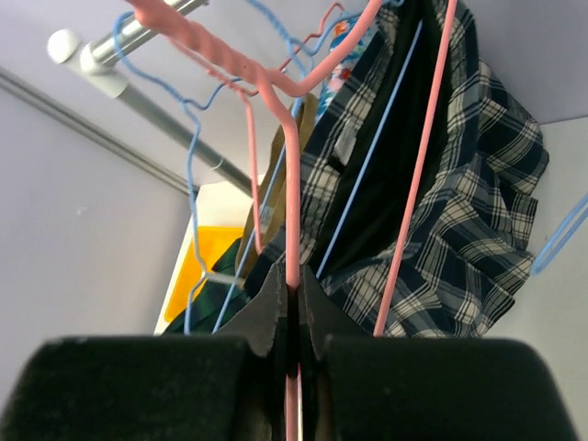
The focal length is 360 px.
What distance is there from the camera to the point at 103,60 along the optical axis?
303 millimetres

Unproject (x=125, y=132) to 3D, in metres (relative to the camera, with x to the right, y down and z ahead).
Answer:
(-0.425, -0.226, 0.882)

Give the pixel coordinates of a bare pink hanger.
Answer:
(292, 183)

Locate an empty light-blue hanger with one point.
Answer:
[190,183]

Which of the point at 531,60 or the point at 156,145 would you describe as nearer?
the point at 531,60

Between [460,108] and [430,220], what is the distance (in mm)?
109

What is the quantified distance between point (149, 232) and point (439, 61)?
892 mm

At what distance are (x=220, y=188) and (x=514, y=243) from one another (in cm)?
76.4

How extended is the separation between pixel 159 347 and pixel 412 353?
0.92 inches

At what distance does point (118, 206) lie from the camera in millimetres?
938

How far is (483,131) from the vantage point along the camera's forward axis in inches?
18.52

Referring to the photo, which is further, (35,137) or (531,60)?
(35,137)

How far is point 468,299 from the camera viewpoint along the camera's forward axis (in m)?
0.46

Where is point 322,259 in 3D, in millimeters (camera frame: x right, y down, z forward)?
(21, 30, 313)

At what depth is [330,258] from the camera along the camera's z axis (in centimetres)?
31.8

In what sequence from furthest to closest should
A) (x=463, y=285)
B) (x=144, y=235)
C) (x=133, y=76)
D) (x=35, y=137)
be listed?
(x=144, y=235) > (x=35, y=137) > (x=133, y=76) > (x=463, y=285)

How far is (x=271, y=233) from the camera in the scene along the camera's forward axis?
0.48 metres

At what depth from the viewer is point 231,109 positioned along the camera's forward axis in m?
0.72

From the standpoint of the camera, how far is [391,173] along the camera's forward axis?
14.69 inches
